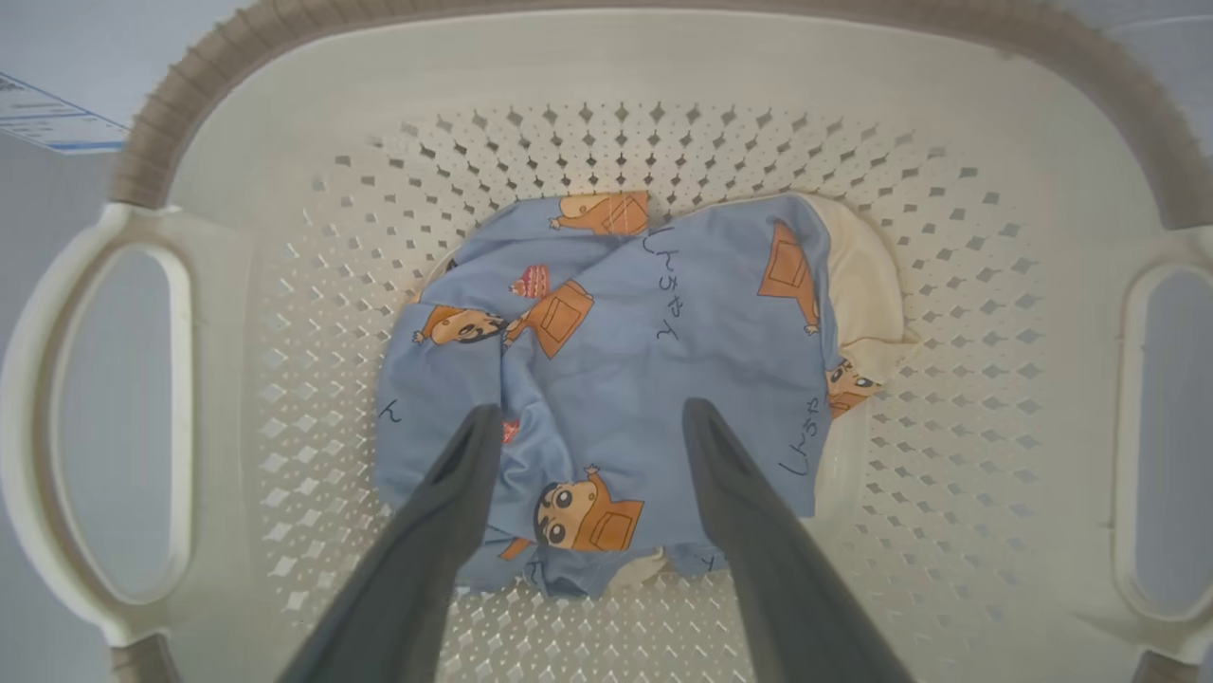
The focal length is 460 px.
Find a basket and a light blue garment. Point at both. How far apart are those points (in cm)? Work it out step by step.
Basket: at (322, 162), depth: about 15.5 cm
Light blue garment: at (655, 333), depth: about 23.2 cm
Difference in the image plane: about 13.5 cm
Depth difference = 23.2 - 15.5 = 7.7 cm
Total distance = sqrt(difference in the image plane^2 + depth difference^2) = sqrt(13.5^2 + 7.7^2) = 15.5 cm
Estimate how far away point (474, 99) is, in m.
0.147
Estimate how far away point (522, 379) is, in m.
0.219
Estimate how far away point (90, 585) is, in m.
0.108
